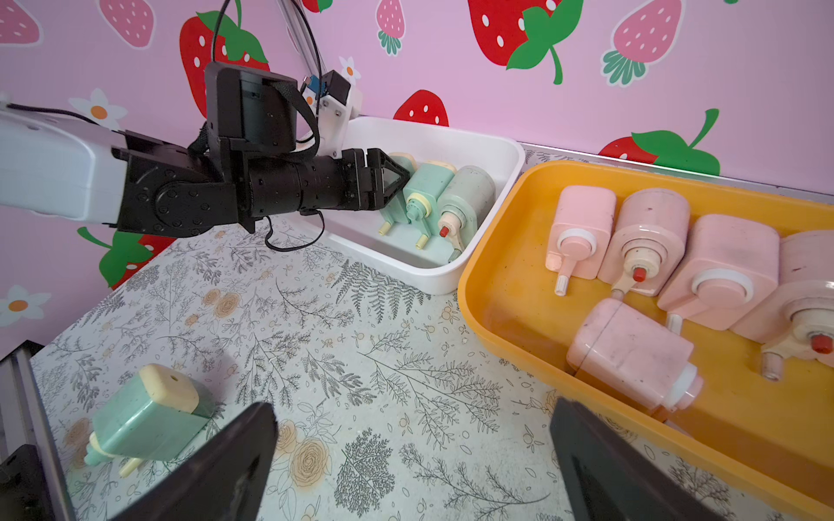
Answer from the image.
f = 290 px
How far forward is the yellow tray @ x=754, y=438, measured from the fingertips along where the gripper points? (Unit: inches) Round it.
3 in.

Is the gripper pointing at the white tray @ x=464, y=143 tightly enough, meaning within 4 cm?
No.

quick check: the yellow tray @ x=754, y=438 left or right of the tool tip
Right.

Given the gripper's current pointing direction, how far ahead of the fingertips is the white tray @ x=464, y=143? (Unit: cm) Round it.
42 cm.

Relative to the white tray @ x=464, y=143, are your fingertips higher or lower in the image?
Lower.

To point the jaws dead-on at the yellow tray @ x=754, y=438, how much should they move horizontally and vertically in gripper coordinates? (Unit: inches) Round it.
Right by 11 in, then down by 5 in.

